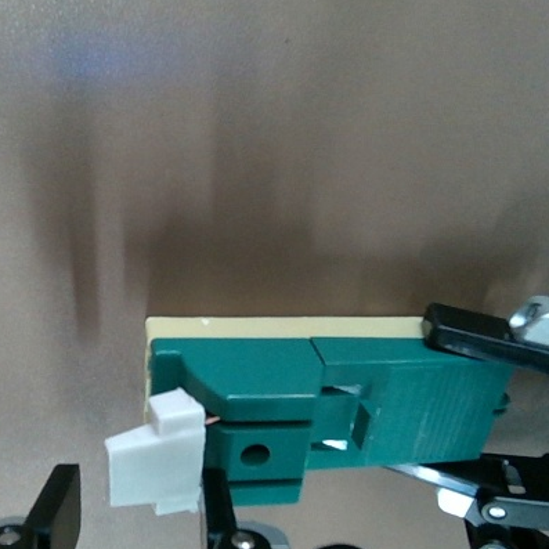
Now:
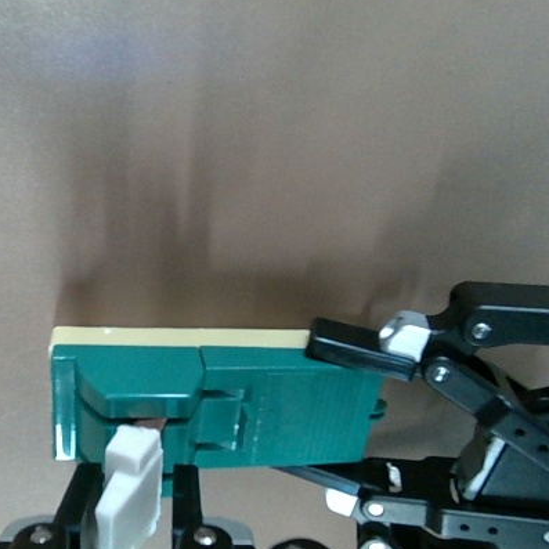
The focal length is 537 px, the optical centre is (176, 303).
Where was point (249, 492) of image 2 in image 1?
[341, 490]
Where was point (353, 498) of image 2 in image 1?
[469, 499]
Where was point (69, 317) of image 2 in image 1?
[161, 306]
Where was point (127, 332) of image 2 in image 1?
[227, 323]
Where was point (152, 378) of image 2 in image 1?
[270, 375]
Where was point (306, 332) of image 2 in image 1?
[420, 319]
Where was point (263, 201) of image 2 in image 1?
[380, 174]
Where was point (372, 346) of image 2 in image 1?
[504, 336]
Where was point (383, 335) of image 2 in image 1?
[516, 323]
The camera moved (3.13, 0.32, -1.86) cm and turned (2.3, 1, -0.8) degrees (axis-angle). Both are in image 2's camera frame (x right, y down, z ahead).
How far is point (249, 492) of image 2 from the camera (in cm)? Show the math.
In image 1: (341, 490)
Lens distortion: small
Without the rotation = (341, 490) rotated by (-2.3, -1, 0.8) degrees = (330, 516)
Parallax in x = 330 - 249 = 81 px
Pixels from centre = 330 - 176 = 154 px
Depth = (focal length * move right - pixels from centre * move ahead) / parallax = (537 * 3.13 - 154 * (-1.86)) / 81 = (1680.81 - (-286.44)) / 81 = 1967.25 / 81 = 24.3 cm
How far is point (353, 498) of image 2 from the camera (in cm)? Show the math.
In image 1: (469, 499)
Lens distortion: small
Without the rotation = (469, 499) rotated by (-2.3, -1, 0.8) degrees = (459, 526)
Parallax in x = 459 - 353 = 106 px
Pixels from centre = 459 - 176 = 283 px
Depth = (focal length * move right - pixels from centre * move ahead) / parallax = (537 * 3.13 - 283 * (-1.86)) / 106 = (1680.81 - (-526.38)) / 106 = 2207.19 / 106 = 20.8 cm
